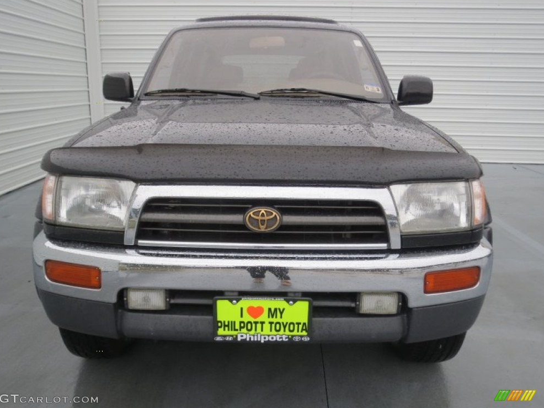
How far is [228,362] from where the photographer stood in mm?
2159

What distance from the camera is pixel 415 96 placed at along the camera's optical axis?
2831 millimetres

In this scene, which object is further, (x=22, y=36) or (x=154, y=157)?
(x=22, y=36)

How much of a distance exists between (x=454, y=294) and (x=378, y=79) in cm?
154

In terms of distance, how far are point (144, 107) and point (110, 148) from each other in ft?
2.49

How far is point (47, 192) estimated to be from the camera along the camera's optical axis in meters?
1.68

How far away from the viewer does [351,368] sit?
2.16 meters

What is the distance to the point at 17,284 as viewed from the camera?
2992 mm

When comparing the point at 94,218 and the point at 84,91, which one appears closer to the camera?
the point at 94,218

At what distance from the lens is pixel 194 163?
1.57 metres

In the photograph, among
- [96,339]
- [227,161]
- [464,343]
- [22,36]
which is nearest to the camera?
[227,161]

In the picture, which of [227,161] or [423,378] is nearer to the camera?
[227,161]

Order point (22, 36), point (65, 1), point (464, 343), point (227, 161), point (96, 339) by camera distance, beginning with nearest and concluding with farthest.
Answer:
1. point (227, 161)
2. point (96, 339)
3. point (464, 343)
4. point (22, 36)
5. point (65, 1)

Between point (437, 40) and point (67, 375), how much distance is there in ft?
24.2

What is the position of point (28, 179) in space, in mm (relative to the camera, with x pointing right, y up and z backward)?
(-3052, 308, -5763)

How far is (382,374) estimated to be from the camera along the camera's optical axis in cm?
212

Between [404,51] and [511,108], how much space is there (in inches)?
80.7

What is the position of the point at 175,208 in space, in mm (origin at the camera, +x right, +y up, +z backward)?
(-336, -14, -1600)

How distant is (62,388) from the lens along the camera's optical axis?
199cm

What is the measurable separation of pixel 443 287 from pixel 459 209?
285 millimetres

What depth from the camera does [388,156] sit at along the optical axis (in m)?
1.63

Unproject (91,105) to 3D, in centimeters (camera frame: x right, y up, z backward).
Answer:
(-297, 162, -759)

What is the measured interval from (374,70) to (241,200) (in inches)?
65.2
